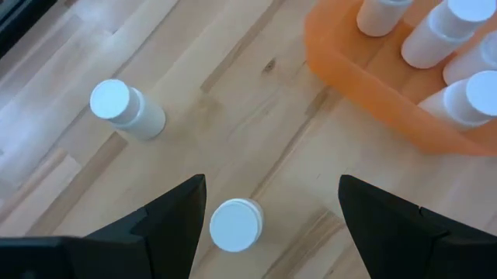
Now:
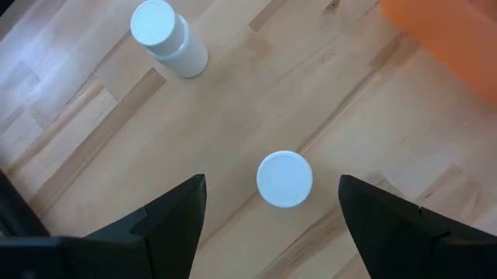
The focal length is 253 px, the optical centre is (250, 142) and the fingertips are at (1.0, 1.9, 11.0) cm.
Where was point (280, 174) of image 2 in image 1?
[230, 222]
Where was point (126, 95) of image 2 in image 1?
[91, 159]
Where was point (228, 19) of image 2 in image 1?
[182, 84]
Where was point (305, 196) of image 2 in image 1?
[255, 238]
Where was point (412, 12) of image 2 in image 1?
[330, 70]
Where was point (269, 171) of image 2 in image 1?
[221, 220]
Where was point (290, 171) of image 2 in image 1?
[238, 218]
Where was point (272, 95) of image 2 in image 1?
[226, 147]
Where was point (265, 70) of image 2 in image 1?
[218, 125]
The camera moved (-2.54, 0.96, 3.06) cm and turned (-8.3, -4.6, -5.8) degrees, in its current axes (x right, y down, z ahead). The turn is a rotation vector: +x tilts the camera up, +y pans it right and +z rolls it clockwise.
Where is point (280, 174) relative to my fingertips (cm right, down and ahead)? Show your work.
Same point in image 1: (230, 222)
Lens distortion: small
Corrected for the turn = (230, 222) rotated by (8.3, 4.6, 5.8) degrees = (245, 182)
Shift in x = 245 − 280 = -35 px
Pixels from centre = 245 − 250 = -5 px
Depth = (focal length × move right − pixels from centre × move ahead) ÷ shift = (253 × (-2.54) − (-5) × 3.06) ÷ (-35) = (-642.62 − (-15.3)) ÷ (-35) = -627.32 ÷ (-35) = 17.9 cm
Right of the camera = (x − centre x) × depth ÷ focal length = (280 − 250) × 17.9 ÷ 253 = 2.1 cm
Down from the camera = (y − centre y) × depth ÷ focal length = (174 − 142) × 17.9 ÷ 253 = 2.3 cm
Offset = (right, down, depth) − fingertips = (2.1, 2.3, 17.9) − (1.0, 1.9, 11.0) = (1.1, 0.4, 6.9) cm
Between the fingers? no
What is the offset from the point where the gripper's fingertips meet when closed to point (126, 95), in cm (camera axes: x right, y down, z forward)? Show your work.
Same point in image 1: (91, 159)
Lens distortion: small
Corrected for the turn = (91, 159) rotated by (8.3, 4.6, 5.8) degrees = (118, 108)
Shift in y = 108 − 95 = 13 px
Pixels from centre = 108 − 142 = -34 px
Depth = (focal length × move down − pixels from centre × move ahead) ÷ shift = (253 × 0.96 − (-34) × 3.06) ÷ 13 = (242.88 − (-104.04)) ÷ 13 = 346.92 ÷ 13 = 26.7 cm
Right of the camera = (x − centre x) × depth ÷ focal length = (126 − 250) × 26.7 ÷ 253 = -13.1 cm
Down from the camera = (y − centre y) × depth ÷ focal length = (95 − 142) × 26.7 ÷ 253 = -5.0 cm
Offset = (right, down, depth) − fingertips = (-13.1, -5.0, 26.7) − (1.0, 1.9, 11.0) = (-14.1, -6.9, 15.7) cm
Between the fingers? no
